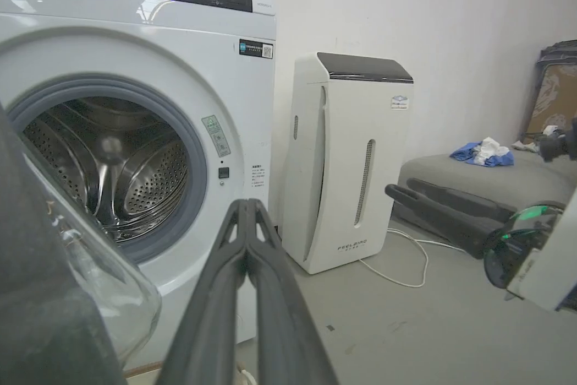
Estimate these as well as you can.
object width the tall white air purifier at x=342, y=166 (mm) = 415
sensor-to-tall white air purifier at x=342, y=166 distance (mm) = 856
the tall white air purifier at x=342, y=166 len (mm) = 745
